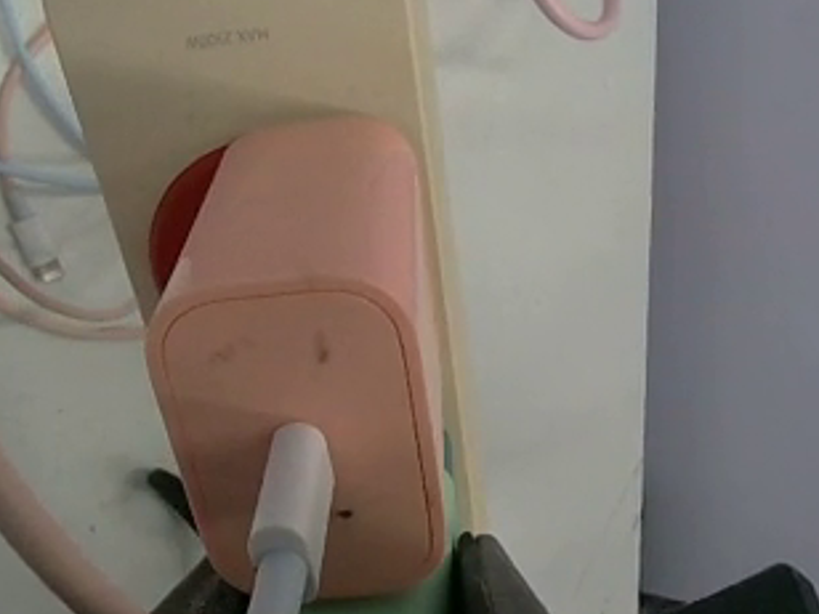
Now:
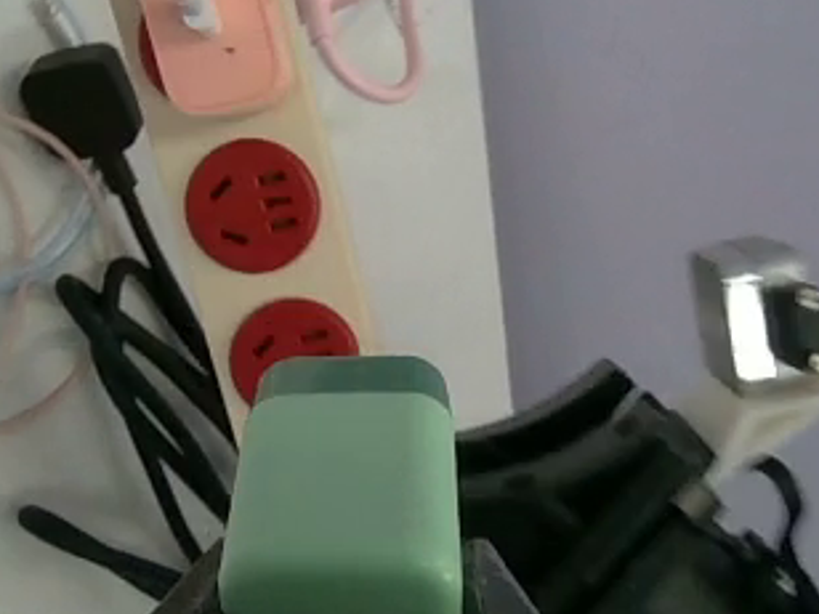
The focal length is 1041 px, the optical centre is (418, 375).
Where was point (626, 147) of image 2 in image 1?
[802, 124]
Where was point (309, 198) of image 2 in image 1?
moved
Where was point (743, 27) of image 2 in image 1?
out of view
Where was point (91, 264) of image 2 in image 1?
hidden
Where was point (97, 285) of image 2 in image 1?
hidden
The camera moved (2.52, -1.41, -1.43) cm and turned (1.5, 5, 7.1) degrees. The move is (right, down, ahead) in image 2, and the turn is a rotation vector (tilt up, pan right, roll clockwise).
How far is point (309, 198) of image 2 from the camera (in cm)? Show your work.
Same point in image 1: it moved, so can't triangulate
Depth by eye ≈ 26.3 cm
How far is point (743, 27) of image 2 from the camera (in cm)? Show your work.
Same point in image 1: out of view, so can't triangulate
Depth by eye ≈ 60.7 cm
